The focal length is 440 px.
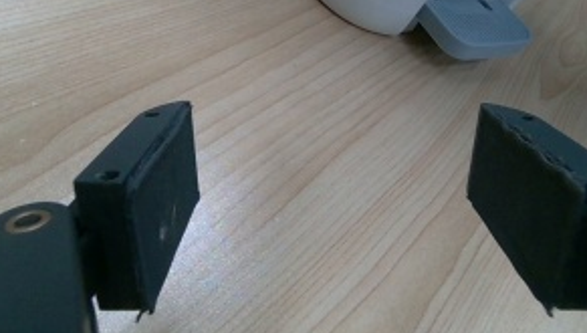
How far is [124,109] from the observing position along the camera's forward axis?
0.567 feet

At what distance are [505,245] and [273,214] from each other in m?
0.09

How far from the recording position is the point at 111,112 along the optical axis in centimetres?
17.1

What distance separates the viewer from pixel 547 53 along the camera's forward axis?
0.31 m

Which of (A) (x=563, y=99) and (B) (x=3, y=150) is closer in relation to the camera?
(B) (x=3, y=150)

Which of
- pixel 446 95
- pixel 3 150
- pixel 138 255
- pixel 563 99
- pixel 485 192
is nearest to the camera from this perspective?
pixel 138 255

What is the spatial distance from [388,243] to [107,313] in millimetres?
105

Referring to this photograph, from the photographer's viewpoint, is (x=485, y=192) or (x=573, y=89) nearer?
(x=485, y=192)

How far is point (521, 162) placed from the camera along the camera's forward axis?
0.288 ft

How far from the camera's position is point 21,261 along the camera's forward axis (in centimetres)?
6.4

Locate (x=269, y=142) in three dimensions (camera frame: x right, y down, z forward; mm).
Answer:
(-10, -10, 187)

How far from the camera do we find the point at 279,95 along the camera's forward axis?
203 mm

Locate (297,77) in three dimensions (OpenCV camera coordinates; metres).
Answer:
(0.002, -0.044, 0.213)

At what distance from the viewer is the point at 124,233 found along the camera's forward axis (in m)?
0.07

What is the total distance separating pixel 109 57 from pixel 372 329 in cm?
15.0

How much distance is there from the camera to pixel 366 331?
157 mm

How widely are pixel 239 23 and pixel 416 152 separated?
0.11 meters

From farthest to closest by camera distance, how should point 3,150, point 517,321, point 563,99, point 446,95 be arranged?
1. point 563,99
2. point 446,95
3. point 517,321
4. point 3,150

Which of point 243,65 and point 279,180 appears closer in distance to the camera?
point 279,180

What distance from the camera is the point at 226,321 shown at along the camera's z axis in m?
0.14

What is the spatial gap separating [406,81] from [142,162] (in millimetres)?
186

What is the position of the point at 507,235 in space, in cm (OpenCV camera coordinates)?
(4.6, 1.5, 9.4)

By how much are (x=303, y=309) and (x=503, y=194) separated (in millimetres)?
84
